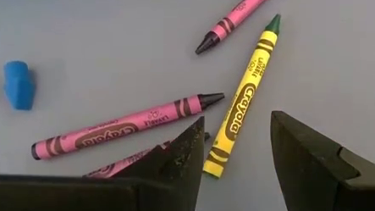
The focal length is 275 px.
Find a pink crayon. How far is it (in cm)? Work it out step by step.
Pixel: (123, 126)
Endpoints: (31, 153), (224, 96)
Span in pixels = sqrt((224 - 31)^2 + (153 - 96)^2) = 201 px
Physical span: about 9.1 cm
Distance = focal length * physical span / span in pixels = 275 * 9.1 / 201 = 12.5 cm
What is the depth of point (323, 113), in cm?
13.2
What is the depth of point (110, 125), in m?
0.13
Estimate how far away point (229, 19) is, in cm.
14.7
